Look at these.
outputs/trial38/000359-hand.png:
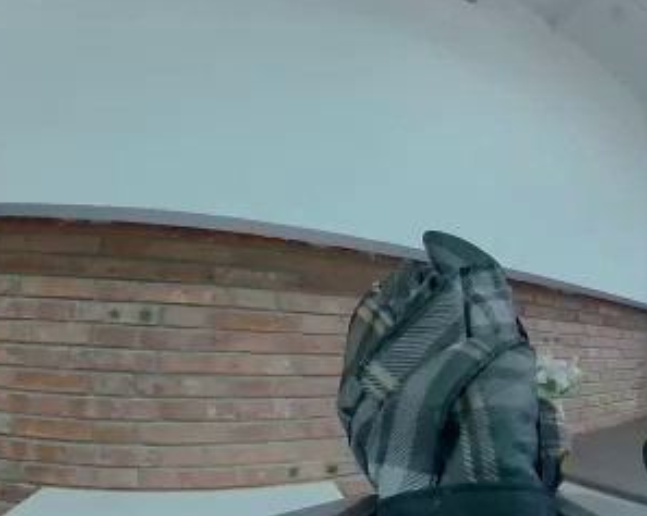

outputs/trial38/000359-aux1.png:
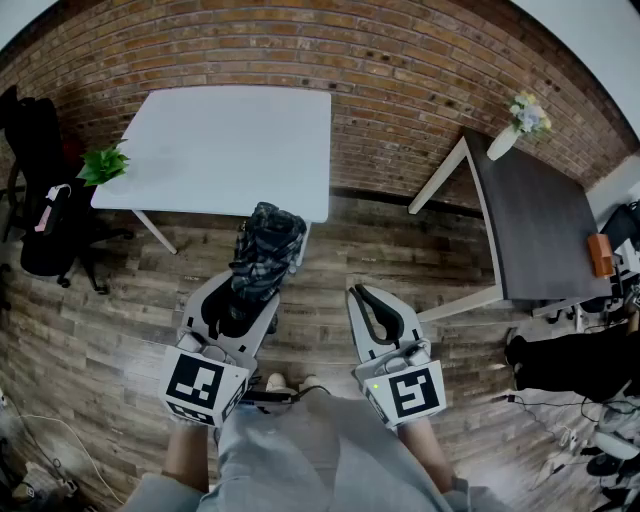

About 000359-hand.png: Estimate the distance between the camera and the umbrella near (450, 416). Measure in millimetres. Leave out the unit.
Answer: 72
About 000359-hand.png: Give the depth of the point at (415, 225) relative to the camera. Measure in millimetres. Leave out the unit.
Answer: 1035
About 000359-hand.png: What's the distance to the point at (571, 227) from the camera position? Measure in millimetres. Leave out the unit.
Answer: 1201
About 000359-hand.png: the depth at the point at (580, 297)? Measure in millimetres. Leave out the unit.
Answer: 1311
